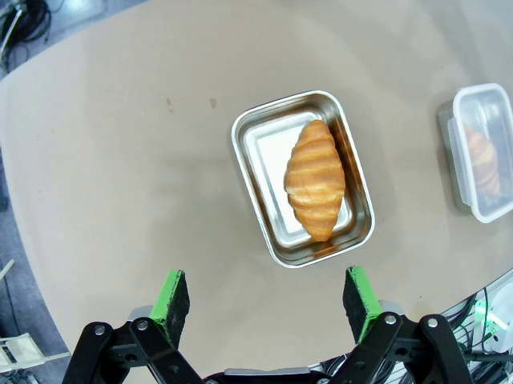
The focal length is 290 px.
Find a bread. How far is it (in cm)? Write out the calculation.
Pixel: (314, 176)
Edge pixels: (300, 135), (331, 234)
Size in pixels = sqrt((331 - 300)**2 + (234 - 135)**2) = 104 px
Actual size ~ 12.5 cm
Depth = focal length * actual size / size in pixels = 290 * 12.5 / 104 = 34.9 cm
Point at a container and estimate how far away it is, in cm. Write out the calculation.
Pixel: (266, 131)
Edge pixels: (278, 100), (330, 257)
Size in pixels = sqrt((330 - 278)**2 + (257 - 100)**2) = 165 px
Actual size ~ 19.1 cm
Depth = focal length * actual size / size in pixels = 290 * 19.1 / 165 = 33.6 cm
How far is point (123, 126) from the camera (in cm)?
35.2
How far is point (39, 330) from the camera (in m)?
1.234
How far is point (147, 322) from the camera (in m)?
0.091
